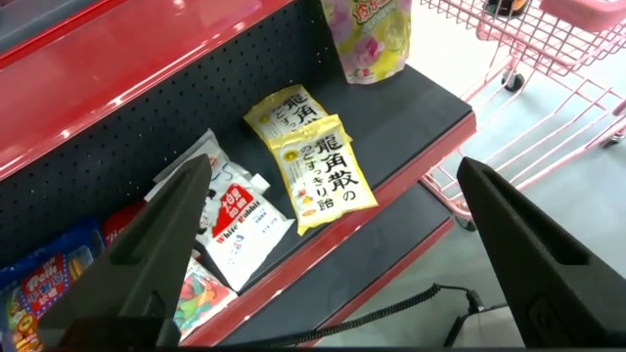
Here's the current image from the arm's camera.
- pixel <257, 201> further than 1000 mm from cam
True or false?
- False.
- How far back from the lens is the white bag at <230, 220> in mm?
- Approximately 509 mm.
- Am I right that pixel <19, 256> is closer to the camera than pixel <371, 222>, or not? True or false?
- True.
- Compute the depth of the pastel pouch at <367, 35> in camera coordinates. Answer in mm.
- Approximately 571 mm.
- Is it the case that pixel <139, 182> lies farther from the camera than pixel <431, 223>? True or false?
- False.
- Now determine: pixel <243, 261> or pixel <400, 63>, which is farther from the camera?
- Pixel <400, 63>.
